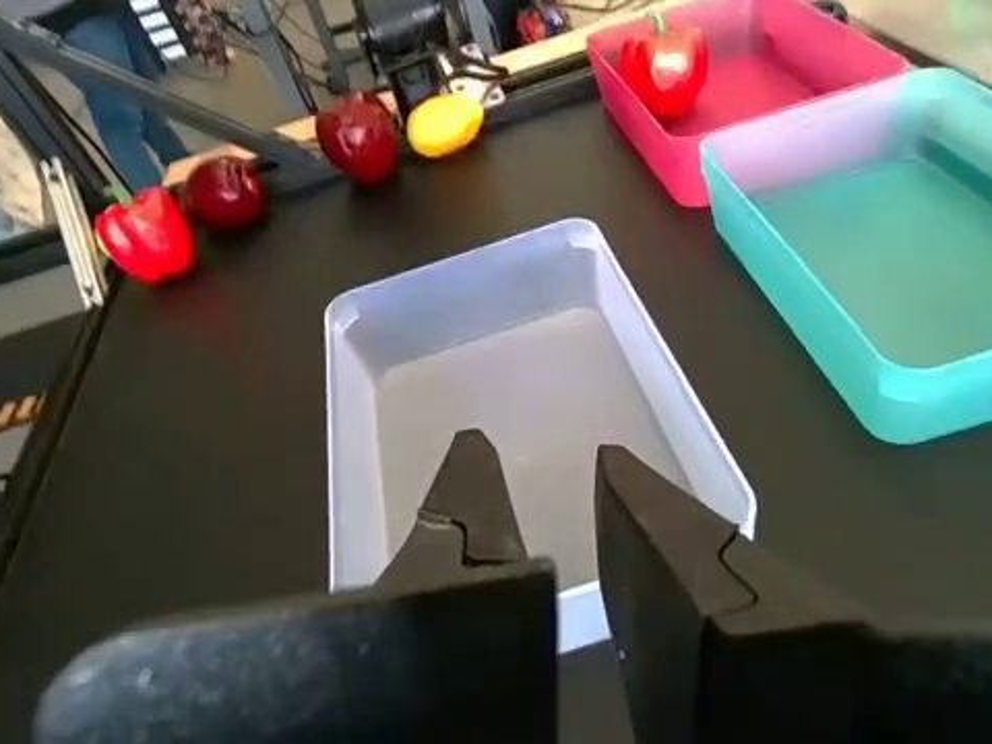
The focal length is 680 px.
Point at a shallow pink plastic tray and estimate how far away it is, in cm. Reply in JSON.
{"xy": [790, 58], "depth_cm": 69.1}
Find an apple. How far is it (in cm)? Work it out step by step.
Position in the image: (354, 125)
Endpoints: (334, 162), (390, 114)
Apparent span = √((390 − 334)² + (162 − 114)²) = 74 px
Real span ≈ 8.0 cm
Distance = focal length × real span ÷ apparent span = 680 × 8.0 ÷ 74 = 73.5 cm
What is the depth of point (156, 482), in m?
0.491
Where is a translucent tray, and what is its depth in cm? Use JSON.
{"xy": [955, 244], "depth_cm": 46.5}
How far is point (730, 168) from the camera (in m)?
0.522
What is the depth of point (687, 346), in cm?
46.1
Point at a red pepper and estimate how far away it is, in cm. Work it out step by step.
Position in the image: (666, 54)
Endpoints: (622, 50), (702, 83)
Apparent span = √((702 − 622)² + (83 − 50)²) = 87 px
Real span ≈ 8.7 cm
Distance = focal length × real span ÷ apparent span = 680 × 8.7 ÷ 87 = 68.0 cm
